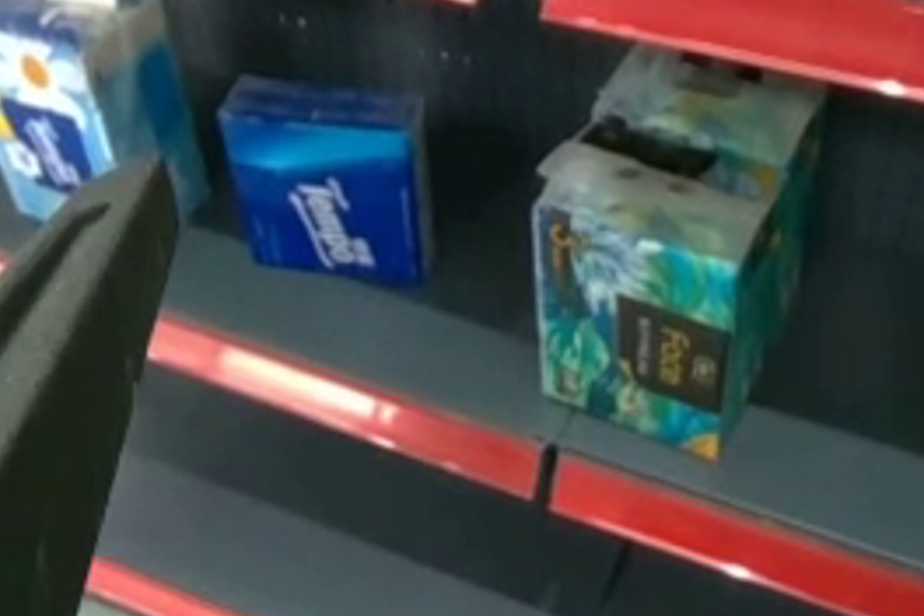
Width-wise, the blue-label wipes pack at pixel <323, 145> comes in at 0.138 metres.
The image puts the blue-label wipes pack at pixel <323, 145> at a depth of 0.800 metres.
